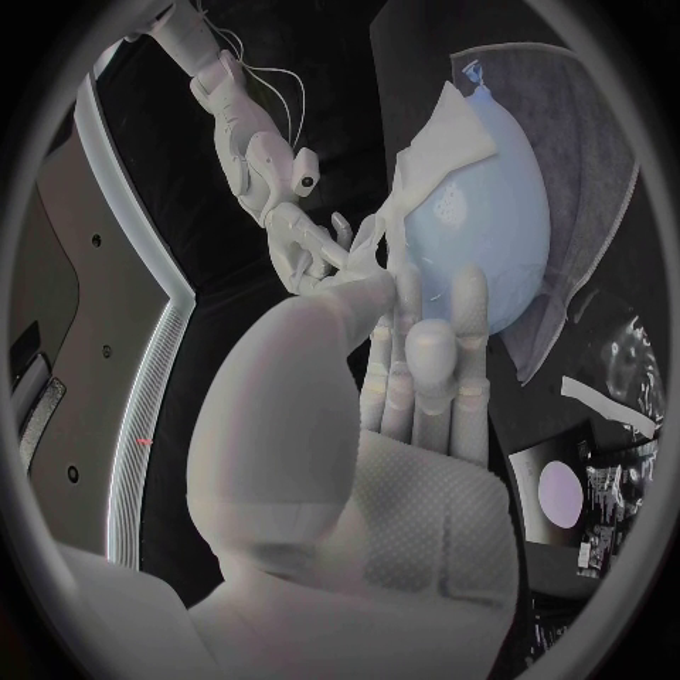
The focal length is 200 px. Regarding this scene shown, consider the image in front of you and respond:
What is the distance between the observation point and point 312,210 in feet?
3.512

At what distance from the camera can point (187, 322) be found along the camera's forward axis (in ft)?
4.335

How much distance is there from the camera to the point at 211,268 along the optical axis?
126.4 cm

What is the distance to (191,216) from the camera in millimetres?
959

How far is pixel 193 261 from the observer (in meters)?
1.202

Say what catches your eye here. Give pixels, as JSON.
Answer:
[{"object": "mask", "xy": [427, 163]}, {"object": "balloon", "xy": [489, 220]}]

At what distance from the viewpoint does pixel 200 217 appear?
97.9 centimetres

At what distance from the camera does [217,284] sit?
1.350 meters
